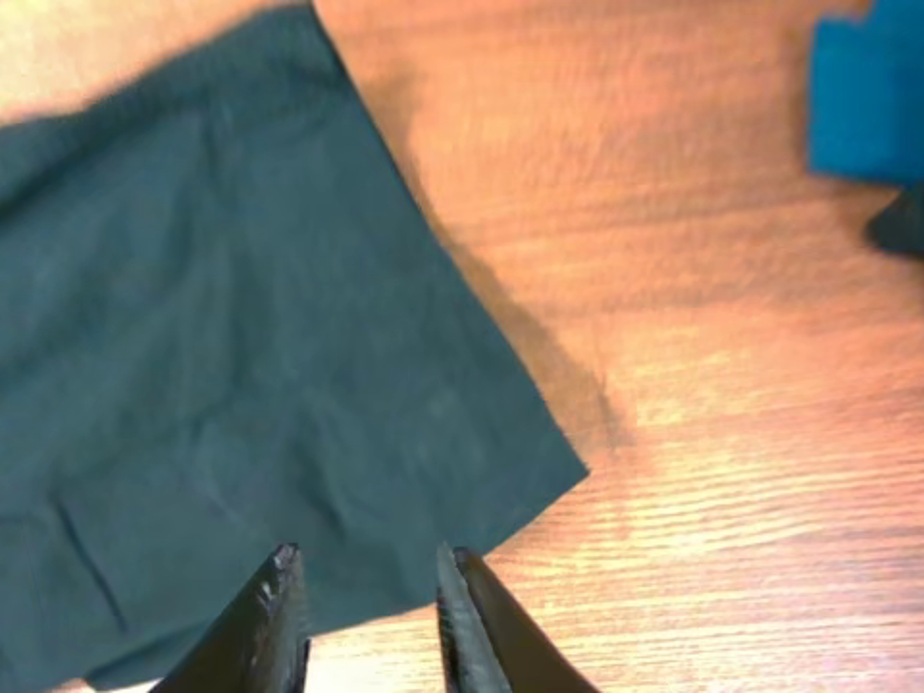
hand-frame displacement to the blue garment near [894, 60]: 23 centimeters to the right, 7 centimeters up, 24 centimeters forward
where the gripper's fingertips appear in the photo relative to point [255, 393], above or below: below
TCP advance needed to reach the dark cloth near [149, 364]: 18 centimeters
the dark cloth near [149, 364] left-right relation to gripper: left
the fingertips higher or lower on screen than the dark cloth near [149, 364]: lower
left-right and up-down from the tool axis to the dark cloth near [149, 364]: 11 centimeters to the left, 6 centimeters down
